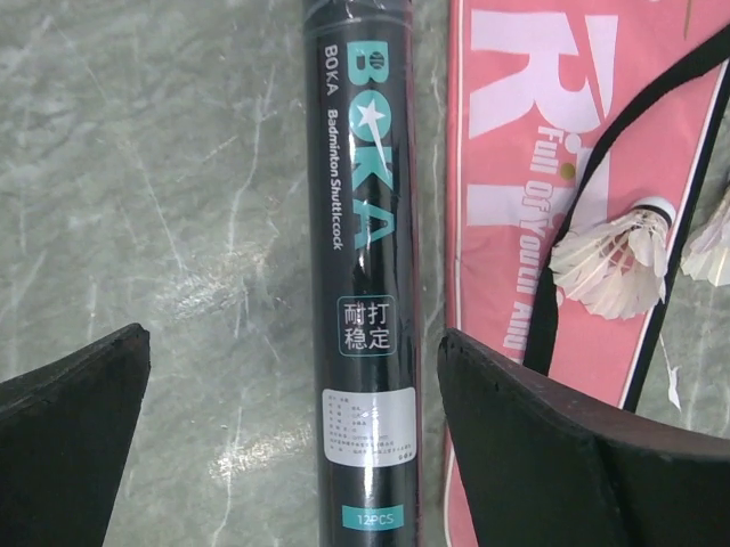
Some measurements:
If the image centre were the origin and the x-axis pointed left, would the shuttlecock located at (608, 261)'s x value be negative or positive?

negative

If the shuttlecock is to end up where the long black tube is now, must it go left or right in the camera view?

left

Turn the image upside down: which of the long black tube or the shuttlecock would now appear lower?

the long black tube

